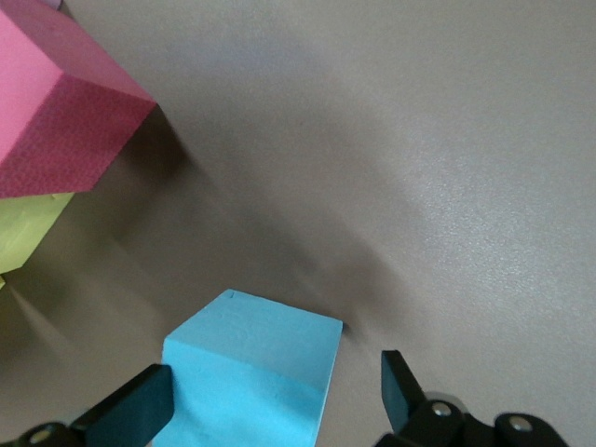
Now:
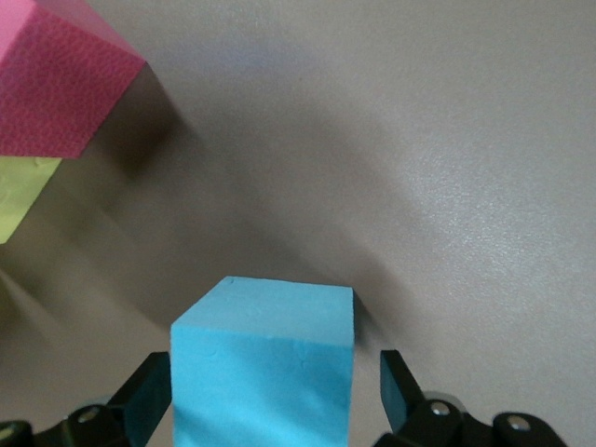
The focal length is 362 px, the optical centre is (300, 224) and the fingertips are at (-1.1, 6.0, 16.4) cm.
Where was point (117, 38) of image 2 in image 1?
[131, 84]
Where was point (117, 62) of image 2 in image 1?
[130, 108]
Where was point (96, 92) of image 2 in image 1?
[110, 134]
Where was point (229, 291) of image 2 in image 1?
[226, 306]
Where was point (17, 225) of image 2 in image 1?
[32, 251]
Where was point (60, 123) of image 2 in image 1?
[77, 163]
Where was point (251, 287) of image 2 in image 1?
[247, 305]
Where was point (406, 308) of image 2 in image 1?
[404, 304]
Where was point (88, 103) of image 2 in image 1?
[102, 144]
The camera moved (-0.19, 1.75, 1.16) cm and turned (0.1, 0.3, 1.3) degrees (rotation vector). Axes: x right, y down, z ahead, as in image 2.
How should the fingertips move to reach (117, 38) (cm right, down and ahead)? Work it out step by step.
In image 1: (131, 84)
Lens distortion: small
With the camera's turn undone = (131, 84) rotated by (-0.1, -0.3, -1.3) degrees = (126, 88)
Parallax in y = 88 - 38 = 50 px
Pixels from centre = 88 - 224 = -136 px
Depth = (focal length * move down - pixels from centre * move ahead) / parallax = (362 * 1.75 - (-136) * 1.16) / 50 = (633.5 - (-157.76)) / 50 = 791.26 / 50 = 15.8 cm
Right of the camera: about -8.1 cm
Down from the camera: about -8.3 cm
From the fingertips = (right, down, depth) - fingertips = (-8.1, -8.3, 15.8) - (-1.1, 6.0, 16.4) = (-7.0, -14.3, -0.6) cm
Would the fingertips close on that exact spot? no
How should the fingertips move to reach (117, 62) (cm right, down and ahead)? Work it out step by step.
In image 1: (130, 108)
Lens distortion: small
With the camera's turn undone = (130, 108) rotated by (-0.1, -0.3, -1.3) degrees = (125, 112)
Parallax in y = 112 - 62 = 50 px
Pixels from centre = 112 - 224 = -112 px
Depth = (focal length * move down - pixels from centre * move ahead) / parallax = (362 * 1.75 - (-112) * 1.16) / 50 = (633.5 - (-129.92)) / 50 = 763.42 / 50 = 15.3 cm
Right of the camera = (x - centre x) * depth / focal length = (117 - 300) * 15.3 / 362 = -7.7 cm
Down from the camera = (y - centre y) * depth / focal length = (62 - 224) * 15.3 / 362 = -6.8 cm
From the fingertips = (right, down, depth) - fingertips = (-7.7, -6.8, 15.3) - (-1.1, 6.0, 16.4) = (-6.6, -12.8, -1.1) cm
Would the fingertips close on that exact spot? no
